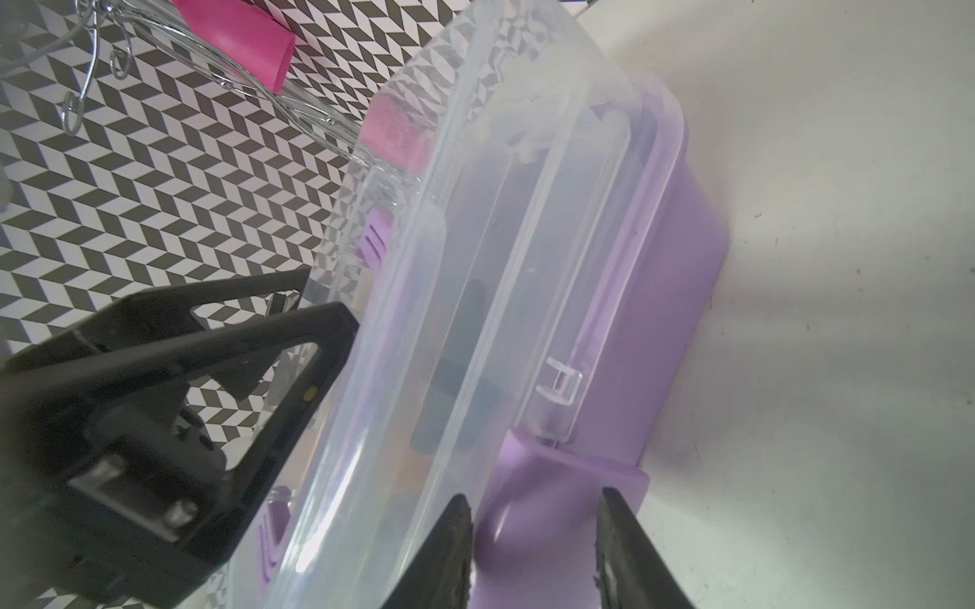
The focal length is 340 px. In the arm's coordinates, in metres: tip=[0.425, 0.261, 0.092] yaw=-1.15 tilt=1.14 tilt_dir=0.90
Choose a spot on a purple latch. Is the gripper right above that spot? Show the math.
Purple latch: at (559, 491)
Going straight down, the gripper lands at: (517, 507)
Gap right in the picture ≈ 0.005 m
Gap up in the picture ≈ 0.004 m
Picture right, in the arm's axes = (cos(yaw), sin(yaw)) = (cos(-1.15), sin(-1.15)) = (0.408, -0.913)
Picture up, in the arm's axes = (-sin(yaw), cos(yaw)) = (0.913, 0.408)
Move = gap right × picture right + gap up × picture up = 0.005 × (0.408, -0.913) + 0.004 × (0.913, 0.408) = (0.006, -0.003) m
New position = tip + move = (0.425, 0.261) + (0.006, -0.003) = (0.431, 0.258) m
Length of the move = √(0.006² + (-0.003)²) = 0.007 m
Lined up (within 0.02 m)? 0.007 < 0.02, so yes
